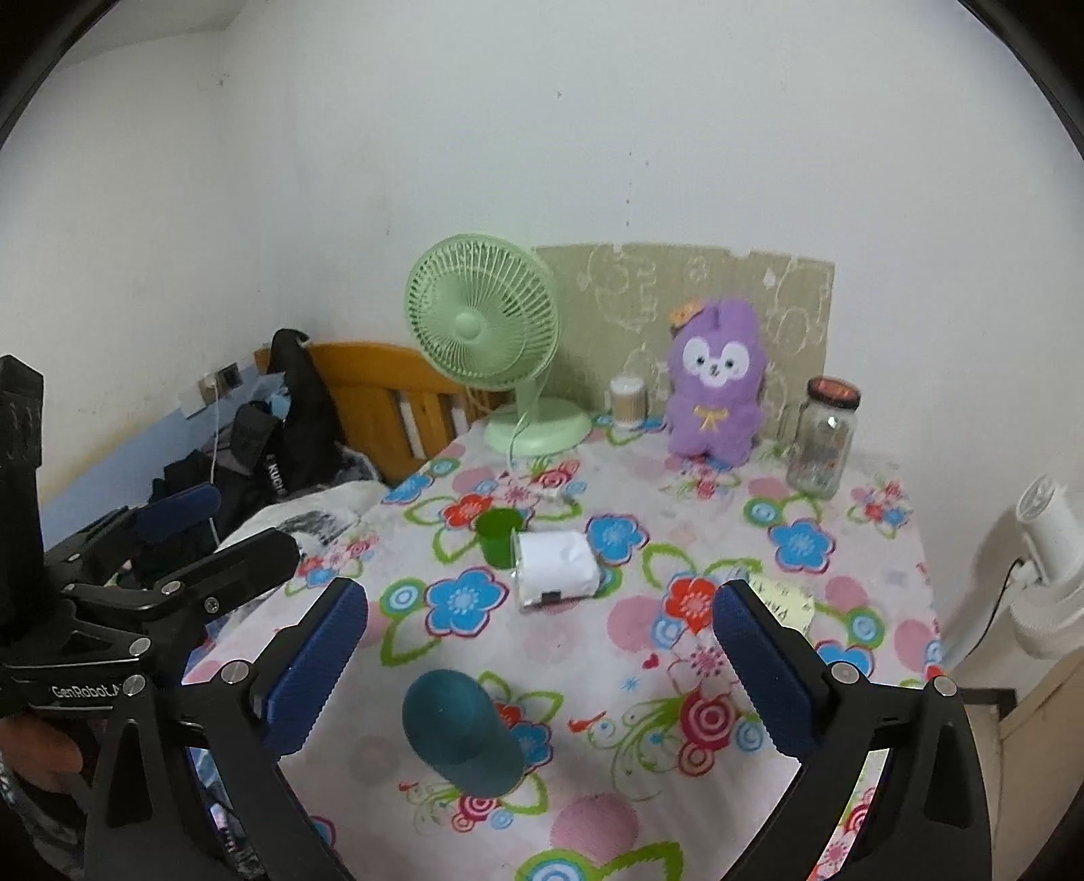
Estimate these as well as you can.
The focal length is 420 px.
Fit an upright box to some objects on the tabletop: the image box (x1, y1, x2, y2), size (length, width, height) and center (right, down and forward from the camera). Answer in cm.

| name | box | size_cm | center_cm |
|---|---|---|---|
| teal cup | [402, 669, 526, 798] | [5.9, 5.1, 10.6] | [-4.3, 19.1, 20.5] |
| white paper roll | [513, 531, 601, 607] | [7.1, 4.1, 6.9] | [1.3, 12.1, 35.6] |

